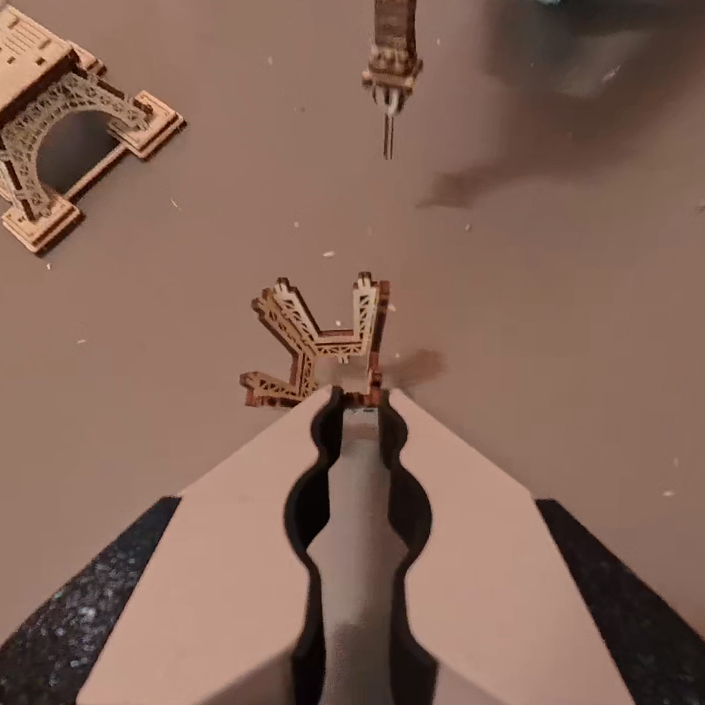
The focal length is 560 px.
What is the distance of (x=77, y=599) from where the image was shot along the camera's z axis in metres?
0.073

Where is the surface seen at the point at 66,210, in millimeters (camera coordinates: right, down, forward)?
(-115, -53, 238)

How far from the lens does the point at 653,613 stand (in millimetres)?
70

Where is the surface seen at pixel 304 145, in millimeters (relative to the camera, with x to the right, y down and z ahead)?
(-19, -78, 242)

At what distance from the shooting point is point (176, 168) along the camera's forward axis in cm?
24.9

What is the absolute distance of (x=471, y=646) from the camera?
65 mm

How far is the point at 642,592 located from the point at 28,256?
25.0 centimetres

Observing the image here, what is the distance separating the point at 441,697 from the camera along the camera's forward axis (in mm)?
62

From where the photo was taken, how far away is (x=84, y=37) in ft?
0.981

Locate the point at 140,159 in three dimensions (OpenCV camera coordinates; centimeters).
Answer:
(-8.9, -7.6, 25.1)

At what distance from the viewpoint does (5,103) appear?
0.222 metres

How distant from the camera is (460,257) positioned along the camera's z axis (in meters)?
0.204

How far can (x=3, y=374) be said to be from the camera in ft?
0.701
